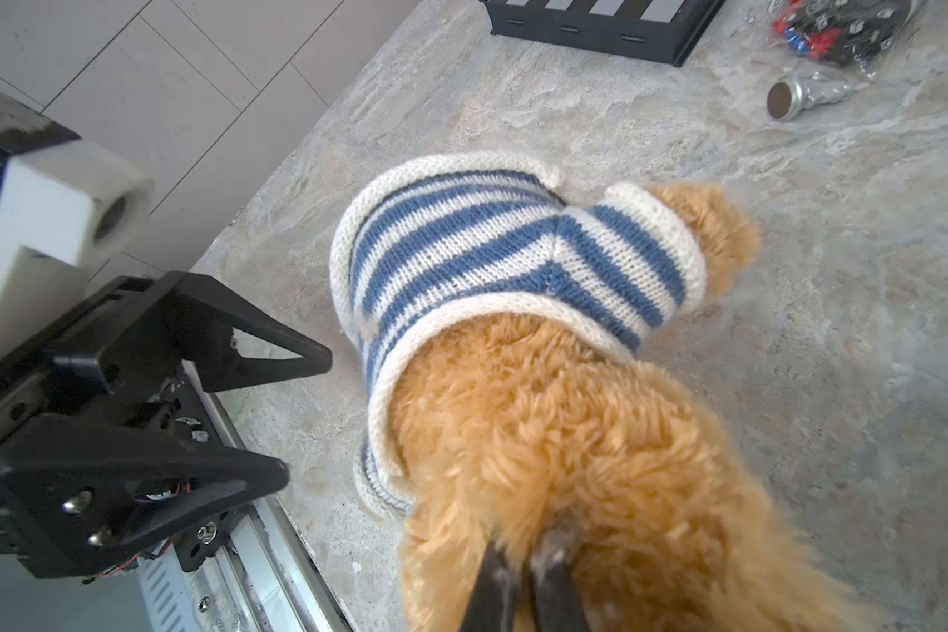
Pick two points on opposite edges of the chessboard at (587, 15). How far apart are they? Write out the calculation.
Actual span ≈ 24.1 cm
Edge pixels: (489, 15), (712, 15)
Span in the image = 712 - 489 = 223 px
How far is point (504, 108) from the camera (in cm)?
41.3
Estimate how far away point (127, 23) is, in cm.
42.3
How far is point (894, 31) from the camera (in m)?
0.268
